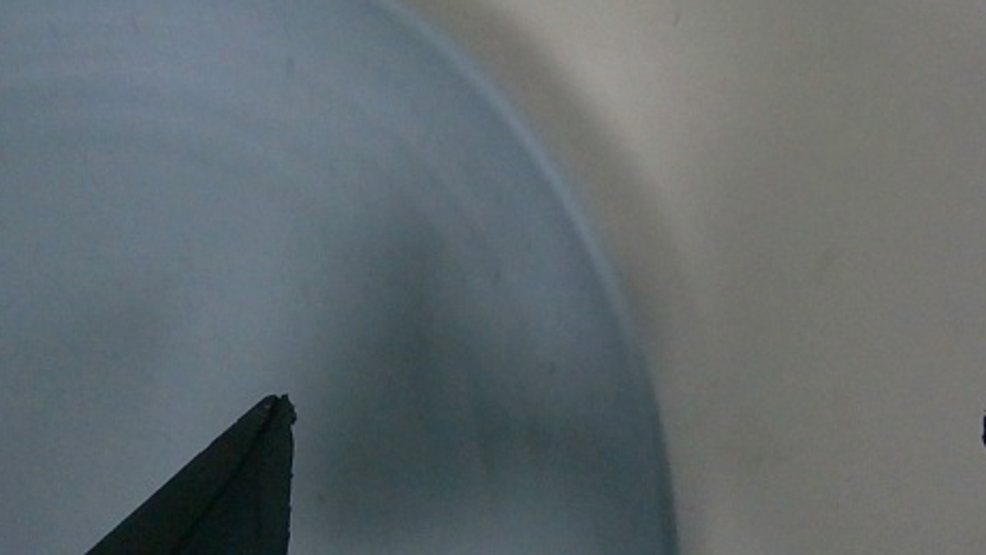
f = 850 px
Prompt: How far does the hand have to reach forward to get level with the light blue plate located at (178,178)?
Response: Around 65 millimetres.

